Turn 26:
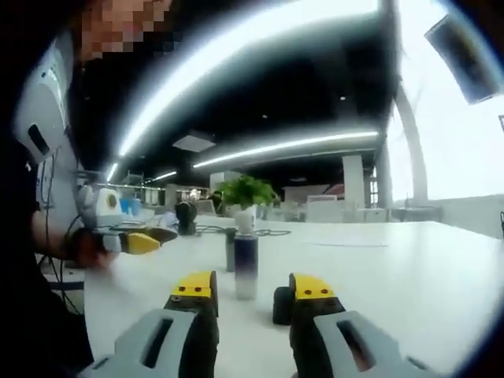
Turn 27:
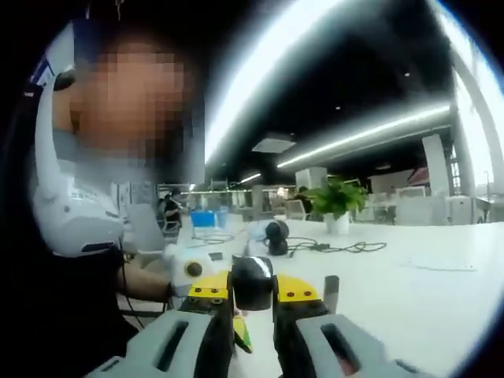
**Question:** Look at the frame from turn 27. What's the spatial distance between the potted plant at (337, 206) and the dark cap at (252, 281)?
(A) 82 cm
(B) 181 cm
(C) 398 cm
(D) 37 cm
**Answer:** (A)

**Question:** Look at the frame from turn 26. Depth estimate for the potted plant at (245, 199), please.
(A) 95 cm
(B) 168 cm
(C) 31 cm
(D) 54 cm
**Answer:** (A)

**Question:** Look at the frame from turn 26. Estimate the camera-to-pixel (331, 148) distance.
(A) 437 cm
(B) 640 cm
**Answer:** (A)

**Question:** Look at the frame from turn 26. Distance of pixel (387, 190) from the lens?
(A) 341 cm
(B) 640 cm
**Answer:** (A)

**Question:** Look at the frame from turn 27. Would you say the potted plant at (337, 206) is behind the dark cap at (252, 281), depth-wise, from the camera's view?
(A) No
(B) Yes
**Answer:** (B)

